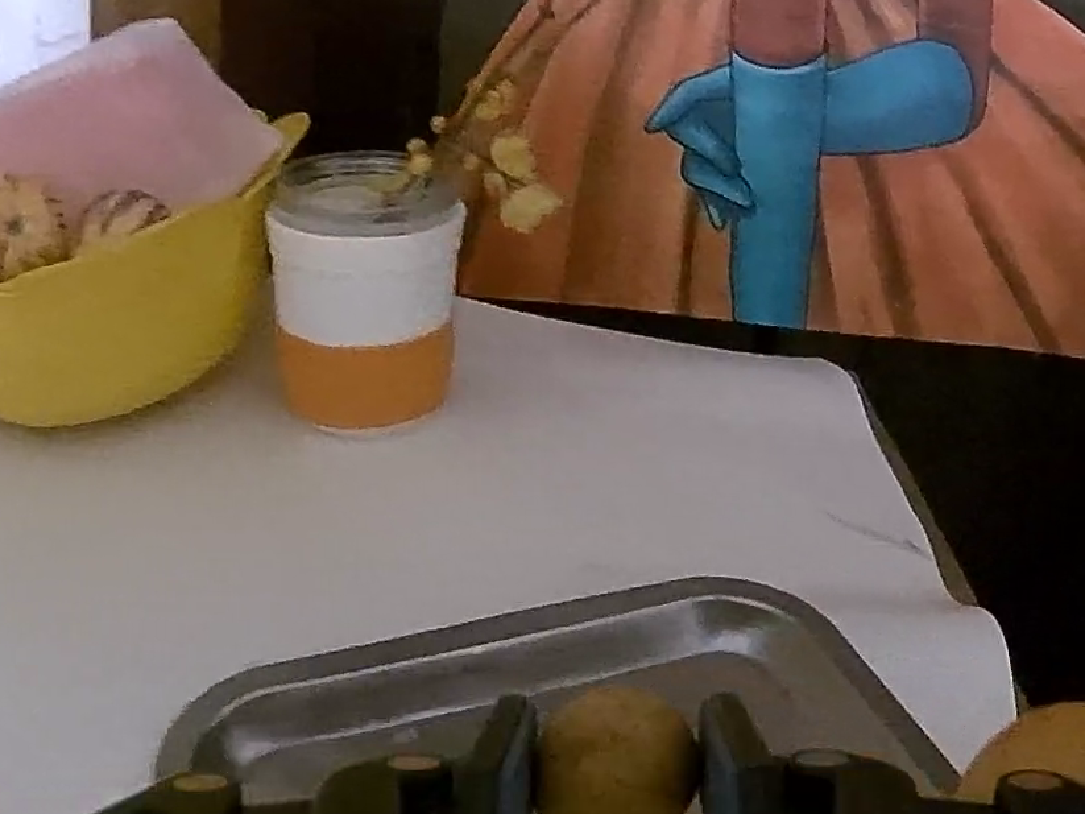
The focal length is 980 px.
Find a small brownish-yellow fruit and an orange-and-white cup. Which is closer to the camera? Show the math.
Small brownish-yellow fruit: pixel (615, 780), depth ≈ 13.5 cm
Orange-and-white cup: pixel (364, 294), depth ≈ 37.3 cm
Compare the depths: 13.5 < 37.3
Closer: small brownish-yellow fruit
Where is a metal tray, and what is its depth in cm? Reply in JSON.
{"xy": [675, 623], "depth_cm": 30.7}
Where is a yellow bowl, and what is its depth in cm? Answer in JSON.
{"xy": [79, 319], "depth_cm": 33.0}
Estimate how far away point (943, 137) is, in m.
0.70
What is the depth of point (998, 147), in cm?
70.8
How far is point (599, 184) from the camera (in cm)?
72.0
